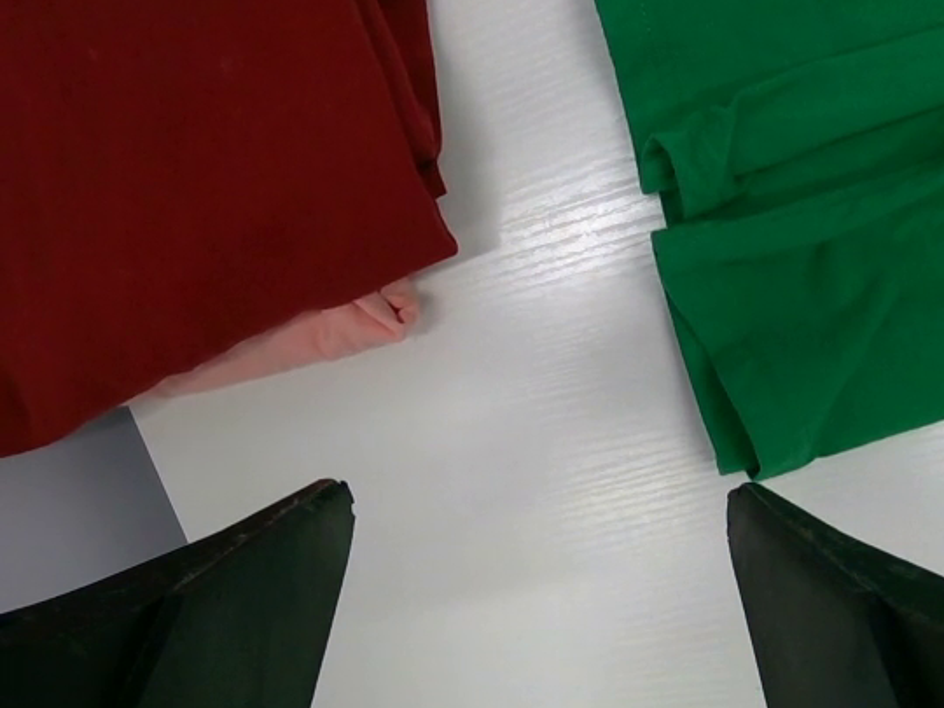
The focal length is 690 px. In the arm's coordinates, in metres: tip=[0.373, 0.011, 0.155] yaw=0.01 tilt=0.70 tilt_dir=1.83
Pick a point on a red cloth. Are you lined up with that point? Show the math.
Red cloth: pixel (212, 182)
Going straight down, the gripper lands at: (619, 383)
Offset right in the picture ≈ -0.128 m
Offset up in the picture ≈ 0.076 m
Picture right, in the arm's axes = (cos(yaw), sin(yaw)) = (cos(0.01), sin(0.01)) = (1.000, 0.010)
Picture up, in the arm's axes = (-sin(yaw), cos(yaw)) = (-0.010, 1.000)
Move = offset right * picture right + offset up * picture up = -0.128 * (1.000, 0.010) + 0.076 * (-0.010, 1.000) = (-0.129, 0.075) m
Target = tip + move = (0.373, 0.011) + (-0.129, 0.075) = (0.244, 0.086) m
Length of the move = sqrt((-0.129)^2 + 0.075^2) = 0.149 m
Lined up (within 0.02 m)? 0.149 >= 0.02, so no
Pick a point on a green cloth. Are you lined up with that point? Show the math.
Green cloth: pixel (880, 165)
Going straight down, the gripper lands at: (619, 383)
Offset right in the picture ≈ 0.093 m
Offset up in the picture ≈ 0.082 m
Picture right, in the arm's axes = (cos(yaw), sin(yaw)) = (cos(0.01), sin(0.01)) = (1.000, 0.010)
Picture up, in the arm's axes = (-sin(yaw), cos(yaw)) = (-0.010, 1.000)
Move = offset right * picture right + offset up * picture up = 0.093 * (1.000, 0.010) + 0.082 * (-0.010, 1.000) = (0.092, 0.083) m
Target = tip + move = (0.373, 0.011) + (0.092, 0.083) = (0.465, 0.094) m
Length of the move = sqrt(0.092^2 + 0.083^2) = 0.124 m
Lined up (within 0.02 m)? 0.124 >= 0.02, so no
